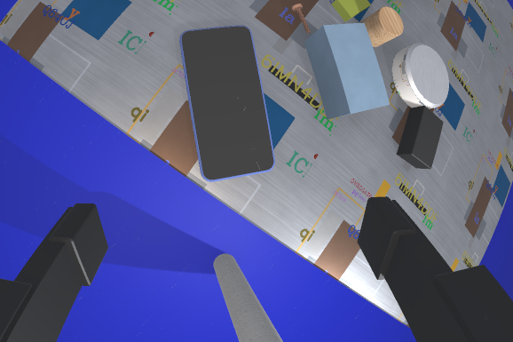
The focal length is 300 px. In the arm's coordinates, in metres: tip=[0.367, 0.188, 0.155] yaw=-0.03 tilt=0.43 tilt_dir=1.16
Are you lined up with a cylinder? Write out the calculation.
Cylinder: pixel (383, 26)
Where the gripper would land: (197, 182)
Gap right in the picture ≈ 0.202 m
Gap up in the picture ≈ 0.170 m
Picture right, in the arm's axes = (cos(yaw), sin(yaw)) = (cos(-0.03), sin(-0.03)) = (1.000, -0.030)
Picture up, in the arm's axes = (-sin(yaw), cos(yaw)) = (0.030, 1.000)
Move = gap right · picture right + gap up · picture up = 0.202 · (1.000, -0.030) + 0.170 · (0.030, 1.000) = (0.207, 0.164) m
Goal = tip + move = (0.367, 0.188) + (0.207, 0.164) = (0.574, 0.352) m
Length of the move = √(0.207² + 0.164²) = 0.264 m
Lined up (within 0.02 m)? 0.264 ≥ 0.02, so no
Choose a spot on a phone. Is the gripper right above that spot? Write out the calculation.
Phone: pixel (226, 102)
Where the gripper would land: (197, 182)
Gap right in the picture ≈ 0.029 m
Gap up in the picture ≈ 0.078 m
Picture right, in the arm's axes = (cos(yaw), sin(yaw)) = (cos(-0.03), sin(-0.03)) = (1.000, -0.030)
Picture up, in the arm's axes = (-sin(yaw), cos(yaw)) = (0.030, 1.000)
Move = gap right · picture right + gap up · picture up = 0.029 · (1.000, -0.030) + 0.078 · (0.030, 1.000) = (0.031, 0.077) m
Goal = tip + move = (0.367, 0.188) + (0.031, 0.077) = (0.398, 0.265) m
Length of the move = √(0.031² + 0.077²) = 0.083 m
Lined up (within 0.02 m)? 0.083 ≥ 0.02, so no
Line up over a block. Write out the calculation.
Block: pixel (346, 69)
Where the gripper would land: (197, 182)
Gap right in the picture ≈ 0.141 m
Gap up in the picture ≈ 0.108 m
Picture right, in the arm's axes = (cos(yaw), sin(yaw)) = (cos(-0.03), sin(-0.03)) = (1.000, -0.030)
Picture up, in the arm's axes = (-sin(yaw), cos(yaw)) = (0.030, 1.000)
Move = gap right · picture right + gap up · picture up = 0.141 · (1.000, -0.030) + 0.108 · (0.030, 1.000) = (0.144, 0.104) m
Goal = tip + move = (0.367, 0.188) + (0.144, 0.104) = (0.511, 0.292) m
Length of the move = √(0.144² + 0.104²) = 0.178 m
Lined up to begin with (within 0.02 m)? 0.178 ≥ 0.02, so no
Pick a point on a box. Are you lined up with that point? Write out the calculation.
Box: pixel (420, 138)
Where the gripper would land: (197, 182)
Gap right in the picture ≈ 0.259 m
Gap up in the picture ≈ 0.047 m
Picture right, in the arm's axes = (cos(yaw), sin(yaw)) = (cos(-0.03), sin(-0.03)) = (1.000, -0.030)
Picture up, in the arm's axes = (-sin(yaw), cos(yaw)) = (0.030, 1.000)
Move = gap right · picture right + gap up · picture up = 0.259 · (1.000, -0.030) + 0.047 · (0.030, 1.000) = (0.260, 0.039) m
Goal = tip + move = (0.367, 0.188) + (0.260, 0.039) = (0.627, 0.227) m
Length of the move = √(0.260² + 0.039²) = 0.263 m
Lined up (within 0.02 m)? 0.263 ≥ 0.02, so no
